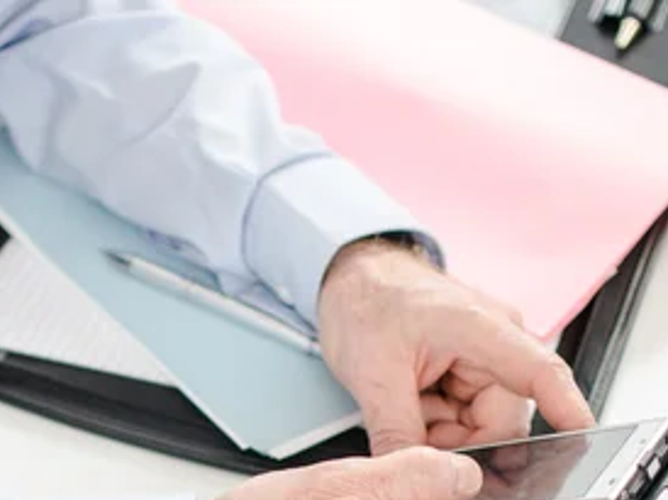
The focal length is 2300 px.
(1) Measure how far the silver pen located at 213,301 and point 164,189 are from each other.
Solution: 8 cm.
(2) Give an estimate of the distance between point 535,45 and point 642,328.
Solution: 23 cm.
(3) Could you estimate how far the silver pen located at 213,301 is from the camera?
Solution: 121 cm.
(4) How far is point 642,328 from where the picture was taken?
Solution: 121 cm.
